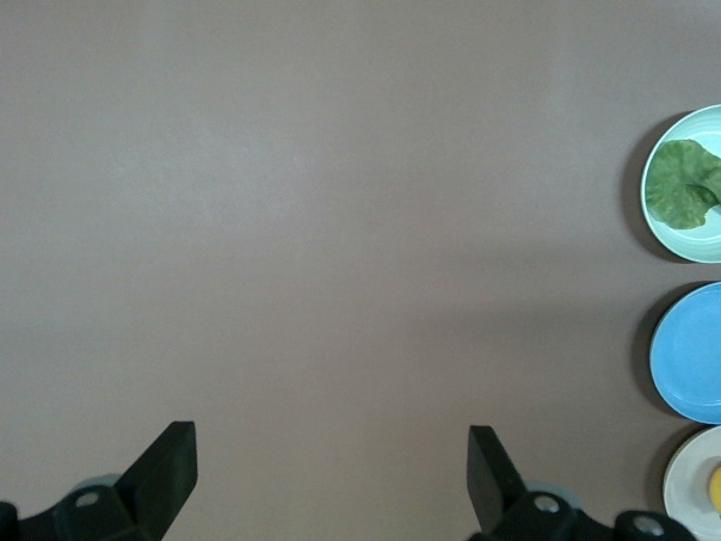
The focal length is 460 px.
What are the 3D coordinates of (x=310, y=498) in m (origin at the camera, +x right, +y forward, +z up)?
(-0.072, 0.668, -0.332)

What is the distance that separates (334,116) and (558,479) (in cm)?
59.6

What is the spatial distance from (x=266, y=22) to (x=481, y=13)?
27.3 cm

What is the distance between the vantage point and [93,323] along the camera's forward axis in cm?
64.1

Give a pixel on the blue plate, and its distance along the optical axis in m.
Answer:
(698, 351), 0.623 m

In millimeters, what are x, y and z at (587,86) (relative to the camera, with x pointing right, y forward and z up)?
(293, 591, 237)

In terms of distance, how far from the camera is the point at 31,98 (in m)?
0.60

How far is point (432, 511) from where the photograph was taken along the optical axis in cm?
66.7

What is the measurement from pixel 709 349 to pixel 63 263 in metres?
0.89

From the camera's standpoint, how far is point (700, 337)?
62.1 centimetres

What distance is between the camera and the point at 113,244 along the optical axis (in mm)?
627

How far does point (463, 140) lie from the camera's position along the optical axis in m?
0.60

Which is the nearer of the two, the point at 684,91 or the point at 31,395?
the point at 684,91

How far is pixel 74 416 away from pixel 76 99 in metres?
0.44

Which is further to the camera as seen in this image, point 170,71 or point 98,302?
point 98,302

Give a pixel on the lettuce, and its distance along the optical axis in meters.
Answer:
(689, 183), 0.592 meters

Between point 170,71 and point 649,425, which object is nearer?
point 170,71

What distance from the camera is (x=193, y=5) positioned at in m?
0.59

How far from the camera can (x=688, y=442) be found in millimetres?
628
